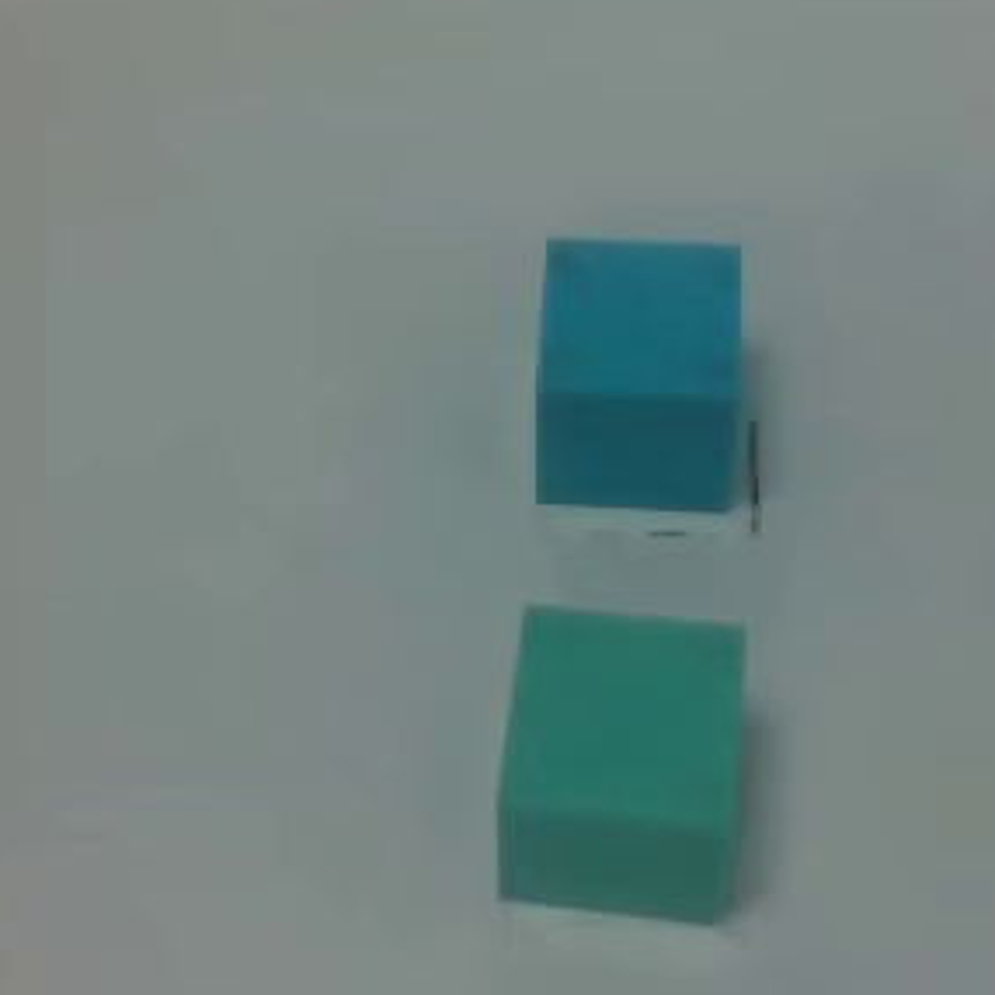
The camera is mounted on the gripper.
The estimated depth of the sky-blue cube @ column 641, row 360 from the camera is 41.8 centimetres.
Measured from the camera, the teal-green cube @ column 624, row 728 is 37.0 centimetres away.
The straight-line distance between the teal-green cube @ column 624, row 728 and the sky-blue cube @ column 641, row 360 is 8.2 centimetres.
In reality, the sky-blue cube @ column 641, row 360 is 3.9 centimetres wide.
The teal-green cube @ column 624, row 728 measures 4.1 centimetres across.
